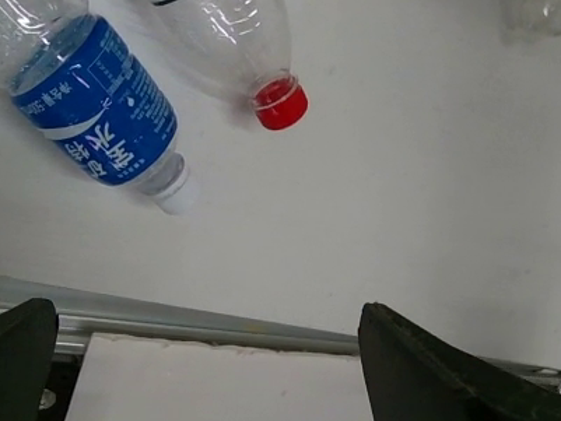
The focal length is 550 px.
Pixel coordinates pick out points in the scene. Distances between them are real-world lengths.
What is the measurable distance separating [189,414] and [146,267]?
15.8 centimetres

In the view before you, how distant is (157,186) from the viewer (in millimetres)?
318

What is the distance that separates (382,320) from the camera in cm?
13.2

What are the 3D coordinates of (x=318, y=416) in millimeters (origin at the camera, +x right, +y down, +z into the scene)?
(37, 205, 538)

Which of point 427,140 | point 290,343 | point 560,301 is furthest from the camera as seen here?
point 560,301

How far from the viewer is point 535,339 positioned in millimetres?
646

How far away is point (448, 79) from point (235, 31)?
200mm

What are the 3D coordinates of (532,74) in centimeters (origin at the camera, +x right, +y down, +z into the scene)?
(19.9, -10.7, 46.5)

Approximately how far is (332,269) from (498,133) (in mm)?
177

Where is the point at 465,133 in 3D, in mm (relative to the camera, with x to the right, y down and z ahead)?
(147, -61, 462)

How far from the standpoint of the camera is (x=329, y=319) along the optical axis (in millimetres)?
492

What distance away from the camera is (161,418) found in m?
0.453

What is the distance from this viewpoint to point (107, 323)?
398 millimetres

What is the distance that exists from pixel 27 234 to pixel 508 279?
1.506 feet

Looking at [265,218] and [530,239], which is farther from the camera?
[530,239]

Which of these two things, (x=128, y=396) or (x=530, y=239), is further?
(x=530, y=239)

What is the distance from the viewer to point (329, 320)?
49.2 centimetres

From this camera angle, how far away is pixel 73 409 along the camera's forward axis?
40.9 cm

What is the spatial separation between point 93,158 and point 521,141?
37.0 cm

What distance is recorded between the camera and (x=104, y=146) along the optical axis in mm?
275

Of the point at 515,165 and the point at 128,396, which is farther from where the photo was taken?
the point at 515,165

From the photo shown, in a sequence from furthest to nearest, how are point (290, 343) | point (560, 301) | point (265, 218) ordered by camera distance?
point (560, 301) → point (290, 343) → point (265, 218)

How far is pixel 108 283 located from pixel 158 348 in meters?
0.074
